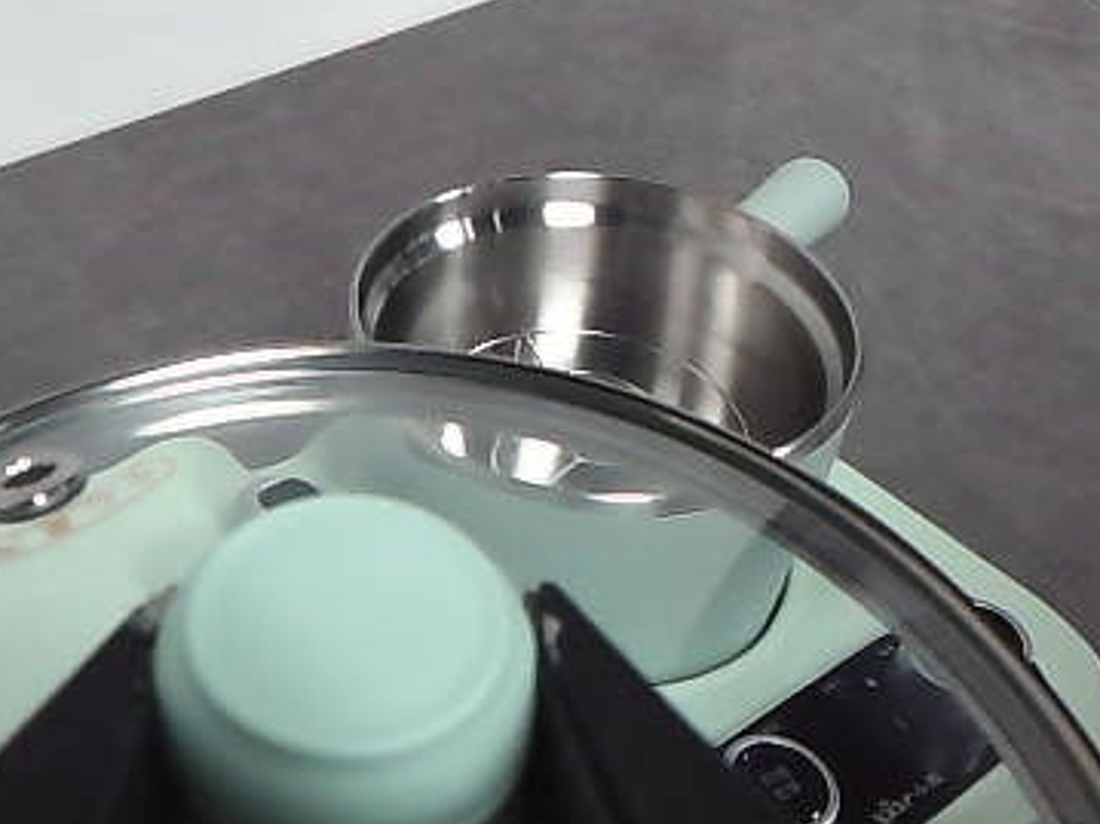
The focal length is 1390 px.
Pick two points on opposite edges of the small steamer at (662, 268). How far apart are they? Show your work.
True span ≈ 14.0 cm
Endpoints: (429, 202), (856, 324)
Span in pixels = √((856 - 429)² + (324 - 202)²) = 444 px
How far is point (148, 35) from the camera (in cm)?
79.2
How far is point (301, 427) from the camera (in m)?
0.187
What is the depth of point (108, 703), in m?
0.100
